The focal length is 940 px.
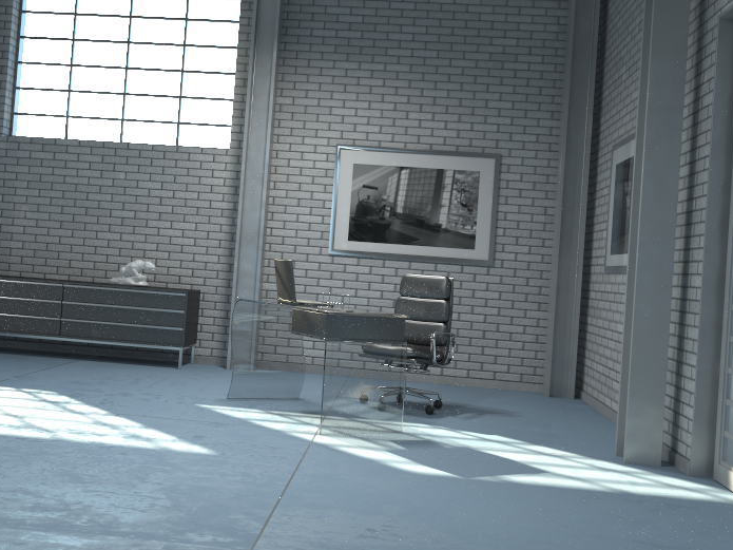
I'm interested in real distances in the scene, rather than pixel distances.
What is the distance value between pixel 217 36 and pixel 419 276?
3.41m

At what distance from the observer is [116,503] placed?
3634 millimetres

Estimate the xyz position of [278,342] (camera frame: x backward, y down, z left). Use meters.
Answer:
(-6.79, 0.49, 0.64)

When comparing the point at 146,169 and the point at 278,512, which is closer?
the point at 278,512

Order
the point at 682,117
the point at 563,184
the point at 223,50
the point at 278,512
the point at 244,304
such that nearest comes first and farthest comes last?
the point at 278,512, the point at 682,117, the point at 244,304, the point at 563,184, the point at 223,50

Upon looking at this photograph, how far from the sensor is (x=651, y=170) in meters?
5.37

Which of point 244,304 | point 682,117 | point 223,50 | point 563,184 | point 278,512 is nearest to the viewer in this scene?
point 278,512

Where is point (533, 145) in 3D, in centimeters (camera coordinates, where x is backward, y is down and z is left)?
(-849, -117, -150)

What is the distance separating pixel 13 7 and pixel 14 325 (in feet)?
10.0

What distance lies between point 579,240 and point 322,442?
3871mm

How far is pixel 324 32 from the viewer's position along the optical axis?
8570mm

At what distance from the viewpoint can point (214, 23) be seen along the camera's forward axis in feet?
28.9

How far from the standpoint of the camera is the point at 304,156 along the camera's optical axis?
8.58 meters

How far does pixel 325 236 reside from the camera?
858 cm

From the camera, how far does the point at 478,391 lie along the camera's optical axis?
824 centimetres

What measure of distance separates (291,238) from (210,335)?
1.17 meters

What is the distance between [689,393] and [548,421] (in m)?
1.61

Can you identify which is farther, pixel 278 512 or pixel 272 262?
pixel 272 262

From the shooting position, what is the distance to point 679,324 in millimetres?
5529

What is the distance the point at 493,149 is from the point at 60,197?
4.06 m

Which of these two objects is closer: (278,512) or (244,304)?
(278,512)

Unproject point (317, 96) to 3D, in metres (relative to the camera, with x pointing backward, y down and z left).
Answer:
(-8.57, -1.65, 0.45)

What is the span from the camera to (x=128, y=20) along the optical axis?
29.0 ft
